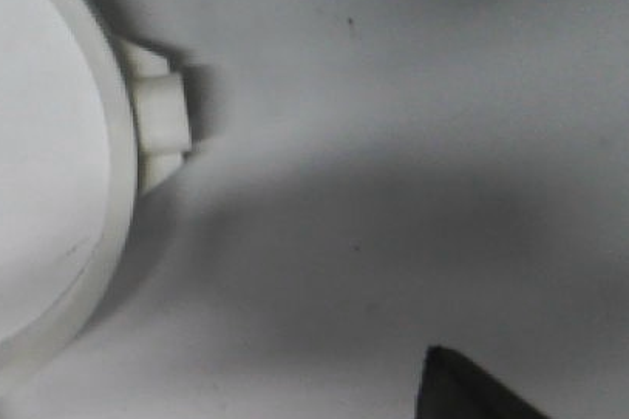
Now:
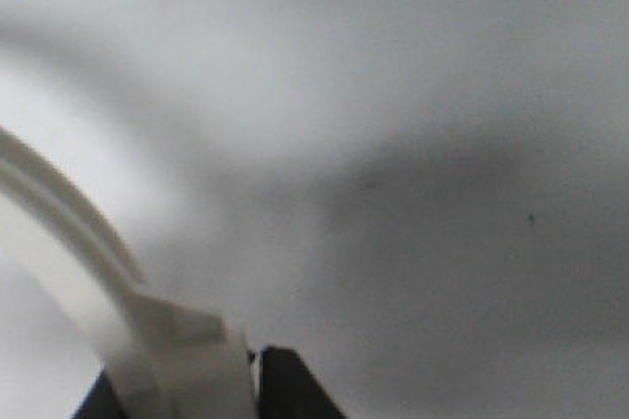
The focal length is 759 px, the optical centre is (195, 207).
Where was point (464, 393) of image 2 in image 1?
[300, 185]
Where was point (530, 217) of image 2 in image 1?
[344, 28]
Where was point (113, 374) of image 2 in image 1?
moved
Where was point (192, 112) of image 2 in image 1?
out of view
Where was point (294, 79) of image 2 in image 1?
out of view
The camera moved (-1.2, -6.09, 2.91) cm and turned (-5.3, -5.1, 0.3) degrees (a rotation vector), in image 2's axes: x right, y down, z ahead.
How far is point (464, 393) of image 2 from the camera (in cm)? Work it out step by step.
Same point in image 1: (300, 185)
Lens distortion: small
With the camera's turn undone = (300, 185) rotated by (5.3, 5.1, -0.3) degrees = (371, 113)
Parallax in y = 113 − 393 = -280 px
Pixels from centre = 113 − 207 = -94 px
Depth = (focal length × move down − pixels from centre × move ahead) ÷ parallax = (759 × (-6.09) − (-94) × 2.91) ÷ (-280) = (-4622.31 − (-273.54)) ÷ (-280) = -4348.77 ÷ (-280) = 15.5 cm
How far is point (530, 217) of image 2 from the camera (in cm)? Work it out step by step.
Same point in image 1: (344, 28)
Lens distortion: small
With the camera's turn undone = (344, 28) rotated by (5.3, 5.1, -0.3) degrees = (420, -54)
Parallax in y = -54 − 217 = -271 px
Pixels from centre = -54 − 207 = -261 px
Depth = (focal length × move down − pixels from centre × move ahead) ÷ parallax = (759 × (-6.09) − (-261) × 2.91) ÷ (-271) = (-4622.31 − (-759.51)) ÷ (-271) = -3862.8 ÷ (-271) = 14.3 cm
